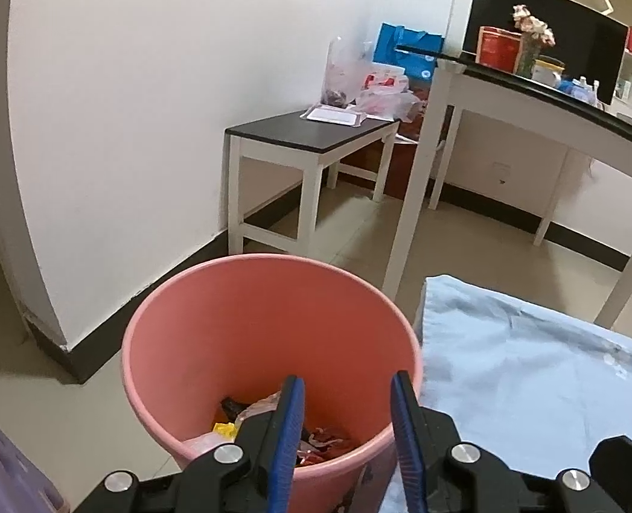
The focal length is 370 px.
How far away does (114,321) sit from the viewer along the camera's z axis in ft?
2.675

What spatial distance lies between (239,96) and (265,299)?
0.860 meters

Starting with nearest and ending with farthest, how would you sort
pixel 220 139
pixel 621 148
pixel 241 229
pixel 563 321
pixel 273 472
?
pixel 273 472 → pixel 563 321 → pixel 621 148 → pixel 220 139 → pixel 241 229

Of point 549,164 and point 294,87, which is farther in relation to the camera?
point 549,164

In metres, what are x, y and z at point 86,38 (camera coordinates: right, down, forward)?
(-0.429, -0.408, 0.500)

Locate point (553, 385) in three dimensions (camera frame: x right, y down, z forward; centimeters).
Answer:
(22.6, 12.0, 28.6)

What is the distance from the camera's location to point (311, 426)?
397mm

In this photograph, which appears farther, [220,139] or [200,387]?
[220,139]

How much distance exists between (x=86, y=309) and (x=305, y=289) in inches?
25.26

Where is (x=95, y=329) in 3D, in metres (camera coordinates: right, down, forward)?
(-0.525, 0.159, 0.755)

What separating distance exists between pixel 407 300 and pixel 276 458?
1157 millimetres

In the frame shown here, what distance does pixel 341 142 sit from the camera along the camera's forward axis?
1037 mm

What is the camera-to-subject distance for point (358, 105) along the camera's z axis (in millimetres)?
1515

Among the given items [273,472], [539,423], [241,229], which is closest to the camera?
[273,472]

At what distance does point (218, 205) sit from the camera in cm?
112.6

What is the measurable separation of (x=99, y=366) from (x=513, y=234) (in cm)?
188.5

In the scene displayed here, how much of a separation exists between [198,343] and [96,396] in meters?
0.599

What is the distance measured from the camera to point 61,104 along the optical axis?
51.8 cm

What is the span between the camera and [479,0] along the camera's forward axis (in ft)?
3.968

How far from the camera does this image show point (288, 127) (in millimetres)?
1108

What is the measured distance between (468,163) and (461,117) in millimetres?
255

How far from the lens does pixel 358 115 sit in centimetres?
145.7

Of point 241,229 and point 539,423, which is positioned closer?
point 539,423
